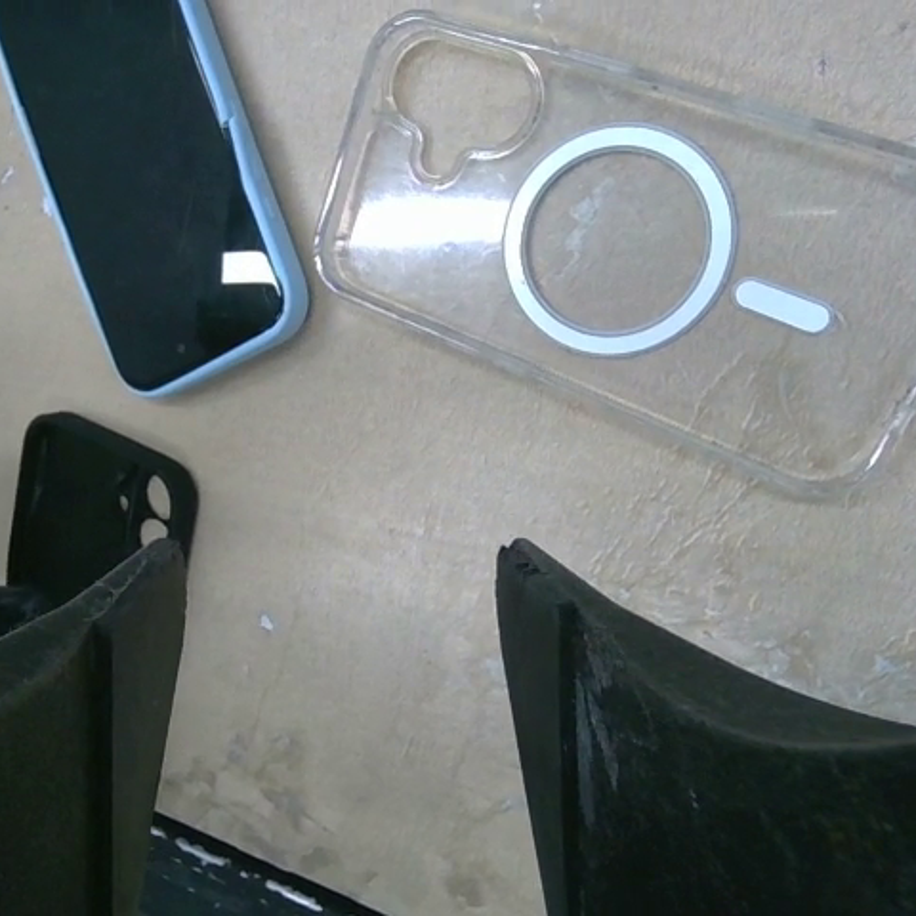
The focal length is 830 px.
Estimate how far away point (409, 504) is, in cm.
24.8
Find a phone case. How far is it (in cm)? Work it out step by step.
Location: (640, 252)
Edge pixels: (613, 411), (707, 91)
Apparent size = √((707 − 613)² + (411 − 91)²) = 334 px
Real size ≈ 7.7 cm
Depth = focal length × real size / apparent size = 830 × 7.7 / 334 = 19.1 cm
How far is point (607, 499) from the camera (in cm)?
22.0
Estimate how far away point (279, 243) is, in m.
0.237
